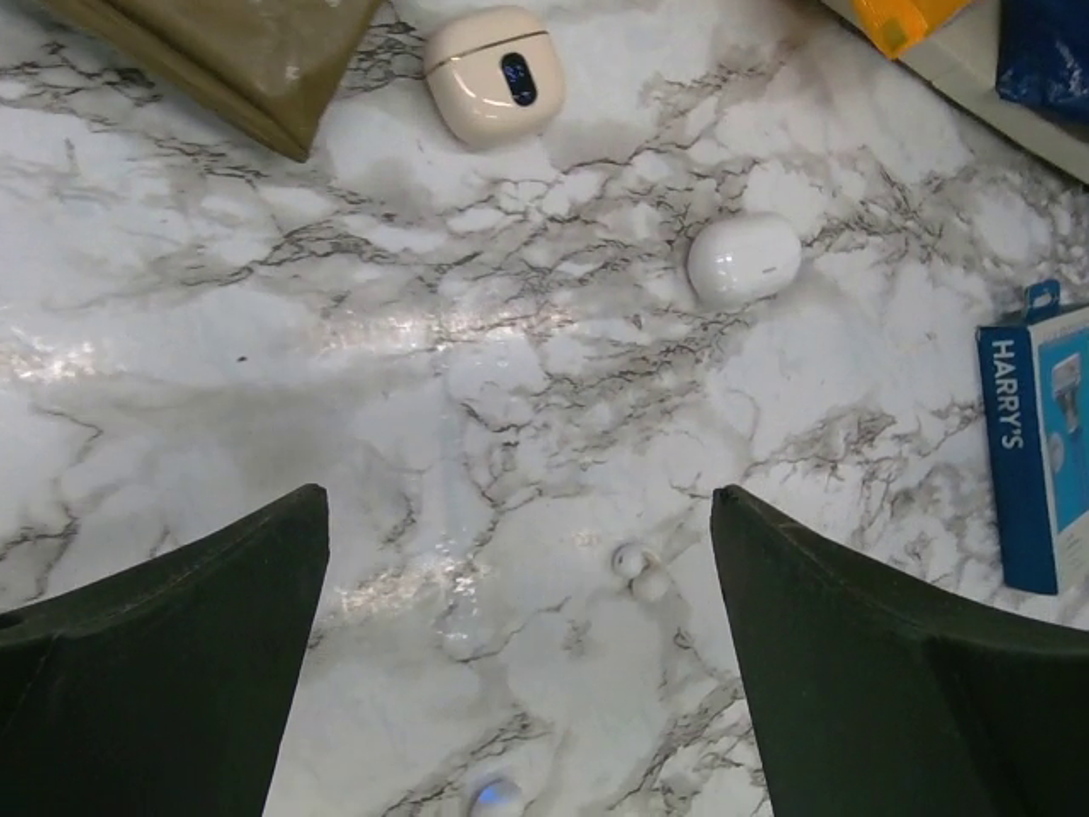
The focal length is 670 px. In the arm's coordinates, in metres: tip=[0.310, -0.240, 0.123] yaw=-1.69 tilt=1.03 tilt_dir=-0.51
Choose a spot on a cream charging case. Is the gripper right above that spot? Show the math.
Cream charging case: at (494, 68)
Where the gripper would land: (375, 479)
Error right in the image ≈ 0.033 m
Error up in the image ≈ 0.147 m
Image right, in the arm's axes = (cos(yaw), sin(yaw)) = (cos(-1.69), sin(-1.69)) = (-0.119, -0.993)
Image up, in the arm's axes = (-sin(yaw), cos(yaw)) = (0.993, -0.119)
Move = error right × image right + error up × image up = 0.033 × (-0.119, -0.993) + 0.147 × (0.993, -0.119) = (0.142, -0.050) m
New position = tip + move = (0.310, -0.240) + (0.142, -0.050) = (0.452, -0.290) m
Distance to move = √(0.142² + (-0.050)²) = 0.151 m
Lined up (within 0.02 m)? 0.151 ≥ 0.02, so no
